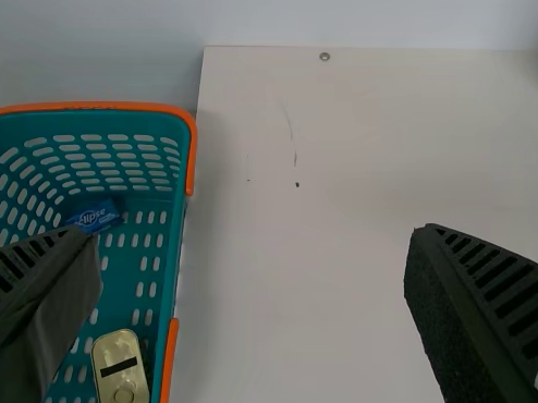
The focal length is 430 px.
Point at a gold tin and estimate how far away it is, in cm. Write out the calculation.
Position in the image: (122, 376)
Endpoints: (95, 381), (144, 372)
Size in the image = sqrt((144 - 95)^2 + (381 - 372)^2) = 50 px
Real size: about 5.7 cm
Distance from the camera = focal length * real size / size in the image = 430 * 5.7 / 50 = 49.0 cm
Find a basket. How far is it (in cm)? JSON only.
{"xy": [141, 271], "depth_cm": 59.4}
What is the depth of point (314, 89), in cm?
57.4
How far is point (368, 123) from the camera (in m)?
0.55
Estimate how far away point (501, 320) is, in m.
0.08
